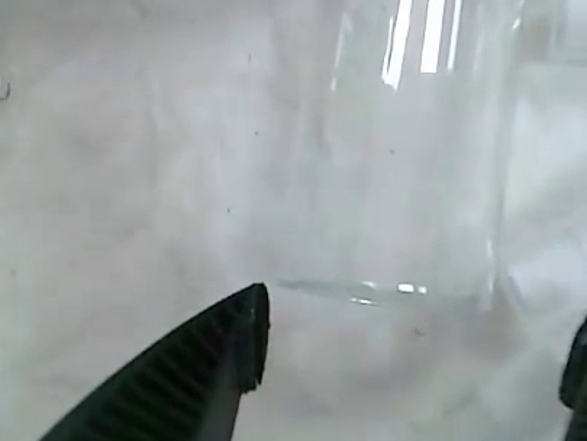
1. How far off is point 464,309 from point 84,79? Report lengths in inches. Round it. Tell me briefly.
5 inches or so.
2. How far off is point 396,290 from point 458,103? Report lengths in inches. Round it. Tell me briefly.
2 inches or so.
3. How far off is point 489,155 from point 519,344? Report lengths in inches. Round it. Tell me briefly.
2 inches or so.
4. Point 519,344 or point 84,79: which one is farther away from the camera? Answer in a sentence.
It would be point 84,79.
